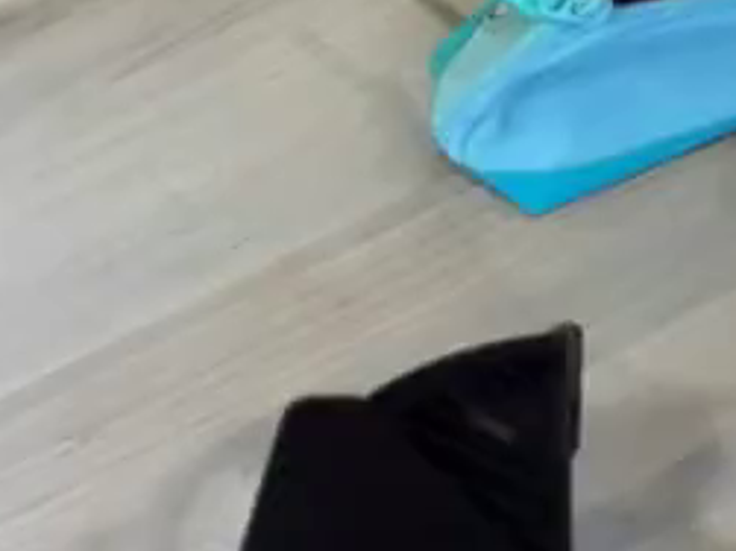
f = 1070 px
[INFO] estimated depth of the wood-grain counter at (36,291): 16.4 inches
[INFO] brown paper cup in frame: 0
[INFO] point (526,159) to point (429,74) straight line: 2.5 inches
